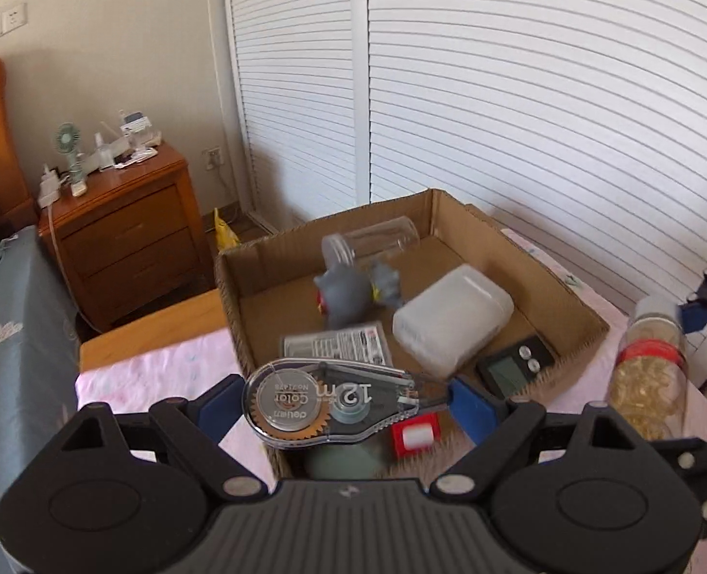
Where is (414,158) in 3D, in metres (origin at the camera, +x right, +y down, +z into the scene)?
(0.119, -0.253, 0.673)

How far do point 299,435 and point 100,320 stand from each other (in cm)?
110.7

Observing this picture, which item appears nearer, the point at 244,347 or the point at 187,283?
the point at 244,347

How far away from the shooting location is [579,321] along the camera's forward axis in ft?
0.814

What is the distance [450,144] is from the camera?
590mm

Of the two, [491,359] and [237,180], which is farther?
[237,180]

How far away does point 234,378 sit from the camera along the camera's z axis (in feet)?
0.438

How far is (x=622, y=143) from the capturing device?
0.350 metres

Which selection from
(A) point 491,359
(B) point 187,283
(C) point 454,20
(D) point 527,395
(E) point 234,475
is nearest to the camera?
(E) point 234,475

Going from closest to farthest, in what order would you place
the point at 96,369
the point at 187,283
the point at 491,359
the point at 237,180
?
the point at 491,359 → the point at 96,369 → the point at 187,283 → the point at 237,180

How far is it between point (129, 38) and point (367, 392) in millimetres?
1367

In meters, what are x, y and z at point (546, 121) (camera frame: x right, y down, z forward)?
(0.277, -0.238, 0.428)

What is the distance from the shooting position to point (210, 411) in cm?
11.1

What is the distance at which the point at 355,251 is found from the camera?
1.122ft

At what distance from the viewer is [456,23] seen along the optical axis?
443 millimetres

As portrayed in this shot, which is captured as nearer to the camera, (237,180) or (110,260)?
(110,260)

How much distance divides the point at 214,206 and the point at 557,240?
4.369 ft

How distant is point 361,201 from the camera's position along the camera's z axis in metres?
0.865

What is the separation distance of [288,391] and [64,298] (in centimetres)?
99.1

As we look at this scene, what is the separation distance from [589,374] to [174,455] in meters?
0.340

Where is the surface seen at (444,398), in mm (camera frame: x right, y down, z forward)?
(37, 45, 137)

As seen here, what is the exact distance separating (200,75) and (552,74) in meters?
1.214

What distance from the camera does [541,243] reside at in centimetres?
53.5
